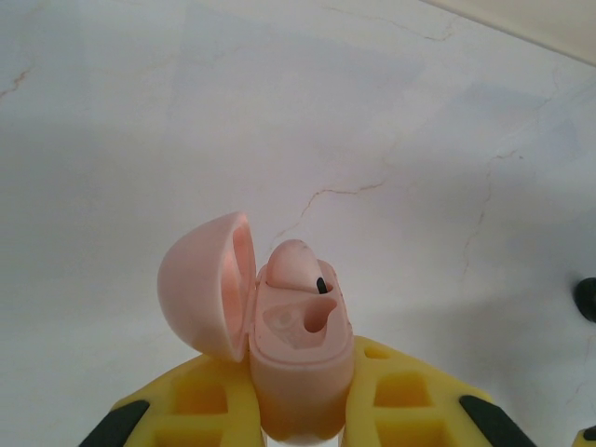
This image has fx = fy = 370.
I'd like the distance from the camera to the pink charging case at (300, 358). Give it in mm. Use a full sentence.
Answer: From where the picture was taken, the pink charging case at (300, 358) is about 63mm away.
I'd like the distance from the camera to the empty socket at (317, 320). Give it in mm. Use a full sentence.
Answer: From where the picture was taken, the empty socket at (317, 320) is about 80mm away.
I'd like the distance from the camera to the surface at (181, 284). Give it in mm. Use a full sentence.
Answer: From where the picture was taken, the surface at (181, 284) is about 66mm away.
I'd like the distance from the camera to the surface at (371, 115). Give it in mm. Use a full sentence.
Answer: From where the picture was taken, the surface at (371, 115) is about 351mm away.
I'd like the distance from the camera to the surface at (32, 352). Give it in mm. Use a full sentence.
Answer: From where the picture was taken, the surface at (32, 352) is about 180mm away.
